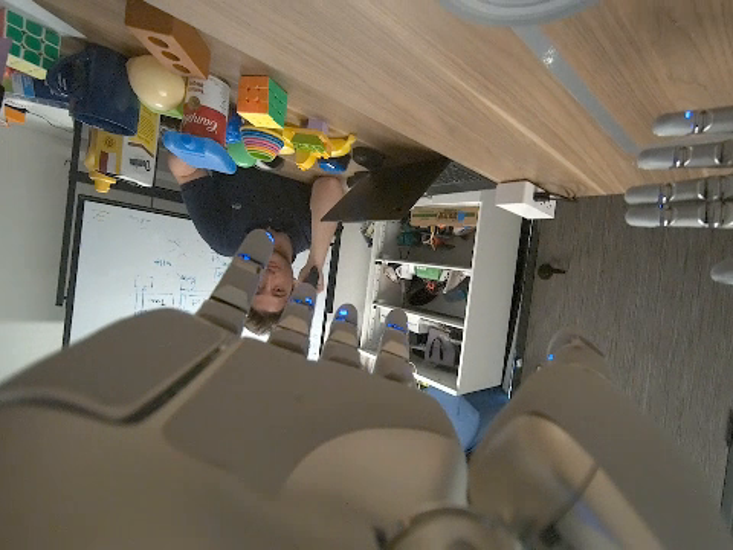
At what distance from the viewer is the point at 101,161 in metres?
0.644

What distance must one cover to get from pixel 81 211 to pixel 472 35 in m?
1.637

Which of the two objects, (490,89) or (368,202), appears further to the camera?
(368,202)

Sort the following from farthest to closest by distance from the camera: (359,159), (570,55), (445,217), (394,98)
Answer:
(445,217) > (359,159) > (394,98) > (570,55)

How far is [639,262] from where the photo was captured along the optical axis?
125.5cm

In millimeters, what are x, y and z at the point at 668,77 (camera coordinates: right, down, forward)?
(289, -175, 293)

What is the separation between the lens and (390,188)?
72.0 cm

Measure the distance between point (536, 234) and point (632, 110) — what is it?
130.1 cm

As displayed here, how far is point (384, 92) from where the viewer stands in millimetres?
428

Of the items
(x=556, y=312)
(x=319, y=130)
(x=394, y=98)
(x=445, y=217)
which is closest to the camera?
(x=394, y=98)

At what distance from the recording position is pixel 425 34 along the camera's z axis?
31.5cm

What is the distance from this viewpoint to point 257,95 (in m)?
0.553

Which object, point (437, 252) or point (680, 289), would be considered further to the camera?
point (437, 252)

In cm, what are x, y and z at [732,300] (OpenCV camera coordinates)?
(131.6, 8.2, 105.7)

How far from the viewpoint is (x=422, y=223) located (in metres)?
1.817

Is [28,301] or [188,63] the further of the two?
[28,301]

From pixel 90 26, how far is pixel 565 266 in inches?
63.21

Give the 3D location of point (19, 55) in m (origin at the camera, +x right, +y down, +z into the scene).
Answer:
(-0.466, -0.275, 0.534)

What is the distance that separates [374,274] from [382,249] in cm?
14.9

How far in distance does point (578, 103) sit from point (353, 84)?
0.265m

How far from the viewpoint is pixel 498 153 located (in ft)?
1.755

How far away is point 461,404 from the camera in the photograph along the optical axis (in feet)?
4.775

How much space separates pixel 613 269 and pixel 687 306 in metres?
0.280
